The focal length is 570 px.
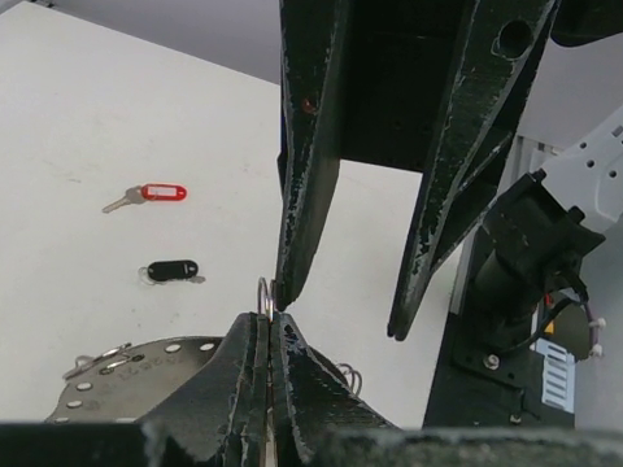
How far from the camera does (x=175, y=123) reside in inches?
26.54

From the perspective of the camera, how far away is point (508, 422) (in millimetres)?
488

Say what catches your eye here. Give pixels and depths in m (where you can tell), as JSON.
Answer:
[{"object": "small wire ring", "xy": [265, 297]}, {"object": "red-tagged key", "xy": [153, 193], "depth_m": 0.586}, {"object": "black-tagged key", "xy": [173, 271], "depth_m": 0.519}]

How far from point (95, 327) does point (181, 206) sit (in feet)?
0.542

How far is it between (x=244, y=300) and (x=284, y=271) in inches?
14.31

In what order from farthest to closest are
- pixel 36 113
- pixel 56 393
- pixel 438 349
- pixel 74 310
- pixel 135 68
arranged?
pixel 135 68 → pixel 36 113 → pixel 438 349 → pixel 74 310 → pixel 56 393

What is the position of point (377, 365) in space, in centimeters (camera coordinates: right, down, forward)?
(5.7, 11.7, 50.0)

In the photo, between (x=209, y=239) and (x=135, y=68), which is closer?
(x=209, y=239)

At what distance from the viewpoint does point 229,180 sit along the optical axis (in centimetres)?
62.3

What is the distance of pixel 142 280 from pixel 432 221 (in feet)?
1.334

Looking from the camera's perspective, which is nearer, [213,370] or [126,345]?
[213,370]

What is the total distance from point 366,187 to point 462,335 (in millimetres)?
204

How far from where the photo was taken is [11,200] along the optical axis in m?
0.550

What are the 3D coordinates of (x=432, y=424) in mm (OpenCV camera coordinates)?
(102, 161, 474)

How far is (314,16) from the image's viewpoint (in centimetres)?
14.5

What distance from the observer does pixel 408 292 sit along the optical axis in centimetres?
15.8

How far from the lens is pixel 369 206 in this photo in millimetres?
634

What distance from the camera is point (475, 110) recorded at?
0.144m
